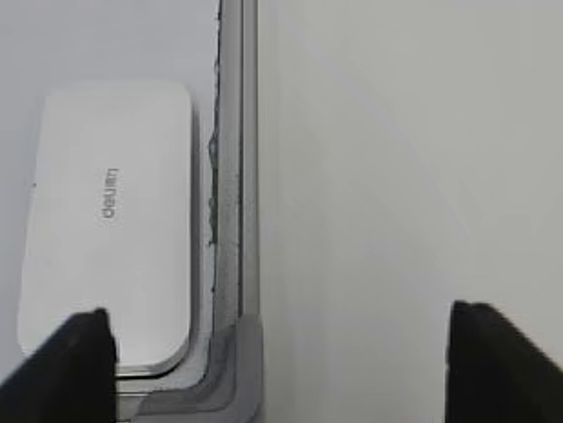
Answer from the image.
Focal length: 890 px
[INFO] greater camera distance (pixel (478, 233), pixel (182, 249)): Pixel (478, 233)
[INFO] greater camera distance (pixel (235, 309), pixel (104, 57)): Pixel (104, 57)
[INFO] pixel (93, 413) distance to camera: 10.6 cm
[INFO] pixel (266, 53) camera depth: 43.7 cm
